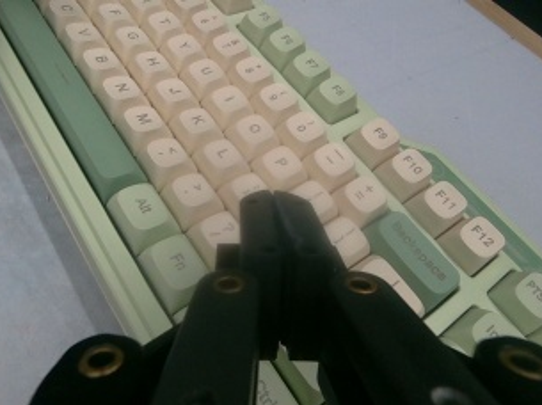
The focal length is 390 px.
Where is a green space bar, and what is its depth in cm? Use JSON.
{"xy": [112, 169], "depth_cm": 13.6}
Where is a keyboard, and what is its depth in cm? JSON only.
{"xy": [182, 111], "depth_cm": 15.9}
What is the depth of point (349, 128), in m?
0.17
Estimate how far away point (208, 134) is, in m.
0.15
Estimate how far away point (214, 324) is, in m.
0.06
